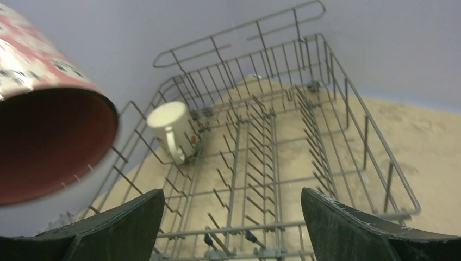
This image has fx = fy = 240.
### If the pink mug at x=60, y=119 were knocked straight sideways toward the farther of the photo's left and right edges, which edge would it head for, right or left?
right

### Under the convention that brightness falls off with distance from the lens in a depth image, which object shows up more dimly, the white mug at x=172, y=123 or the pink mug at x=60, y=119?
the white mug

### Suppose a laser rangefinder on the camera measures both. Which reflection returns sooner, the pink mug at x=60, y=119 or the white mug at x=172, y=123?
the pink mug

